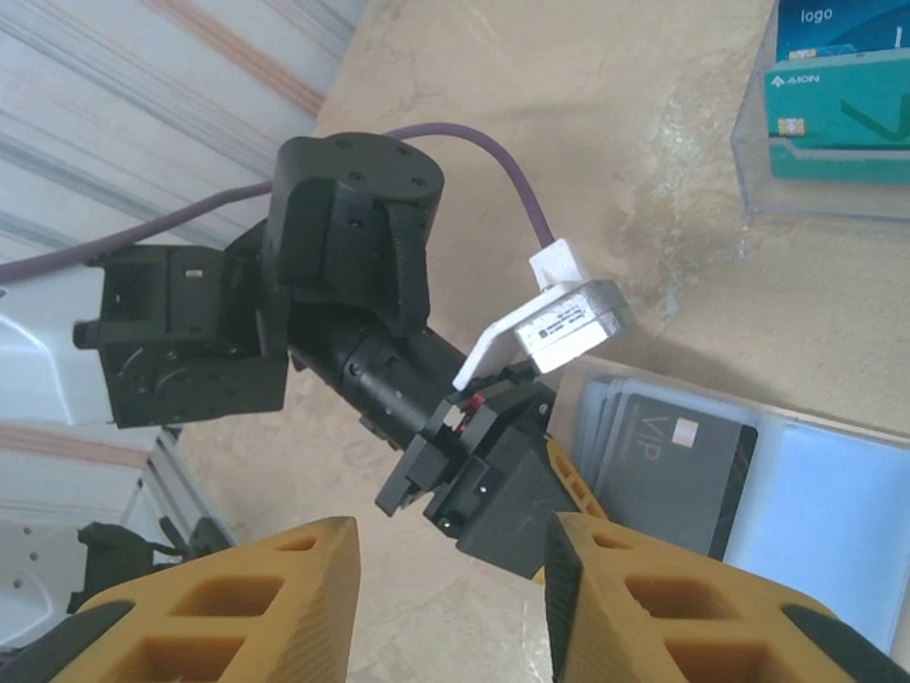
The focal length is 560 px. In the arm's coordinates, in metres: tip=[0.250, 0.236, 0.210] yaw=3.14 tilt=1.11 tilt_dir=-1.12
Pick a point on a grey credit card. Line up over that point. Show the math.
Grey credit card: at (674, 473)
Where the gripper would land: (779, 587)
Gap right in the image ≈ -0.029 m
Gap up in the image ≈ 0.048 m
Image right, in the arm's axes = (cos(yaw), sin(yaw)) = (cos(3.14), sin(3.14)) = (-1.000, 0.002)
Image up, in the arm's axes = (-sin(yaw), cos(yaw)) = (-0.002, -1.000)
Move = gap right × image right + gap up × image up = -0.029 × (-1.000, 0.002) + 0.048 × (-0.002, -1.000) = (0.029, -0.048) m
Target = tip + move = (0.250, 0.236) + (0.029, -0.048) = (0.279, 0.188) m
Distance to move = √(0.029² + (-0.048)²) = 0.056 m
Already lined up (within 0.02 m)? 0.056 ≥ 0.02, so no
